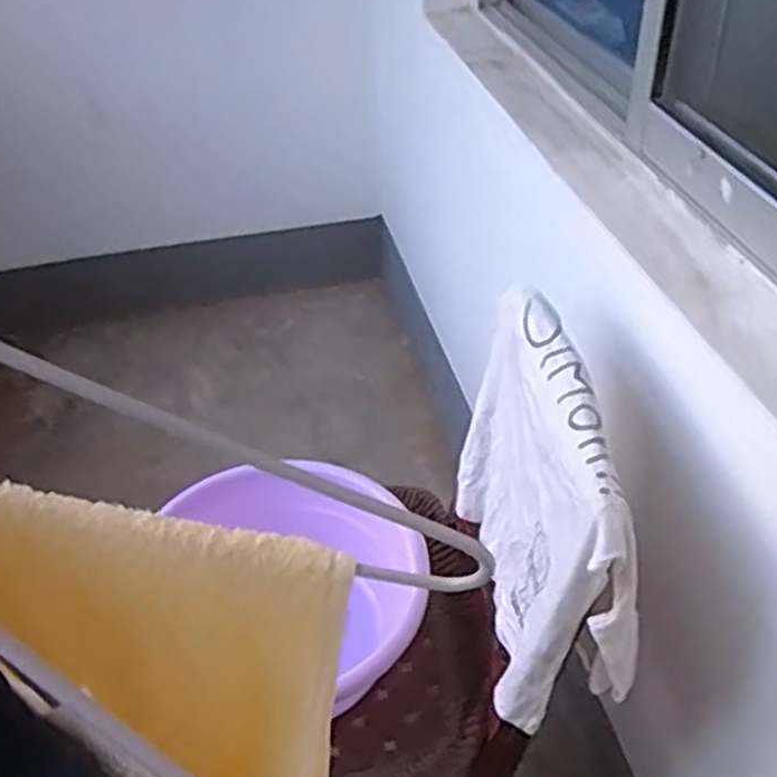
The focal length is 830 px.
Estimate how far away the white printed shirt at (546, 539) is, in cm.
90.7
